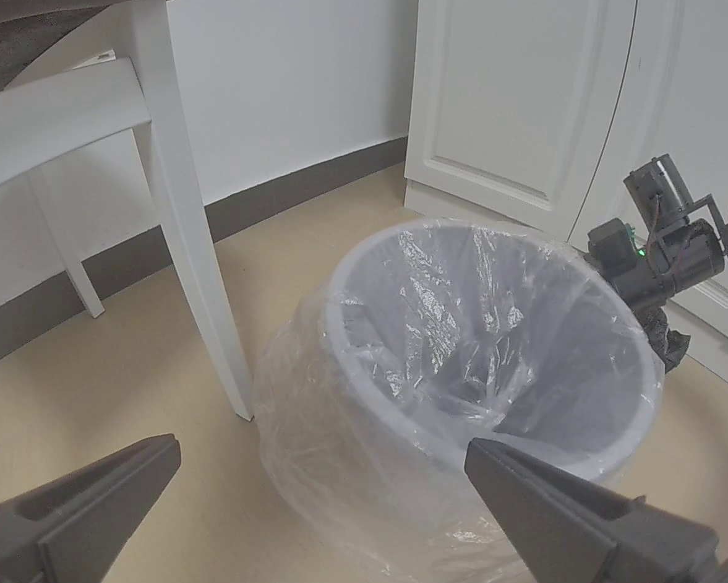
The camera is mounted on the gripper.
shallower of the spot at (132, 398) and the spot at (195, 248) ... The spot at (195, 248)
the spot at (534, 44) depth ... 435 mm
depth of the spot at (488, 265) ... 286 mm
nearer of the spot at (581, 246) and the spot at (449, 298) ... The spot at (449, 298)
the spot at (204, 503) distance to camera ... 284 mm
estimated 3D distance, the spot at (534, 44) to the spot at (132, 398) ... 851 mm
